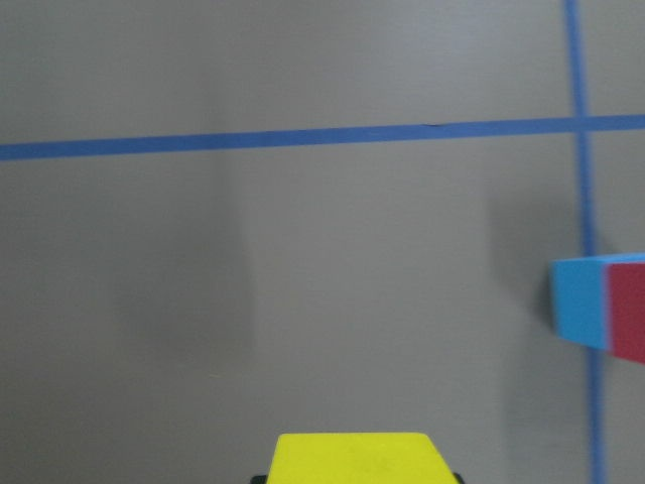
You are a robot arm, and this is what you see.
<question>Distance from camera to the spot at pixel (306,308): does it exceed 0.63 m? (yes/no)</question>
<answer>no</answer>
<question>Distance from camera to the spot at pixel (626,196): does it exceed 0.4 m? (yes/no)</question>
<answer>no</answer>
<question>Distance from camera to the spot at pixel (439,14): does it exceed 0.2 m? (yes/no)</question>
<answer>yes</answer>
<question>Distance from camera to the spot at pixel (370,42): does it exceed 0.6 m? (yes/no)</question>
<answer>no</answer>
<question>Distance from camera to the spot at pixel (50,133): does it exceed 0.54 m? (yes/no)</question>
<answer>no</answer>
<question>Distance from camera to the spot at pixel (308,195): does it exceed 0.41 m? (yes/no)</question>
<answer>no</answer>
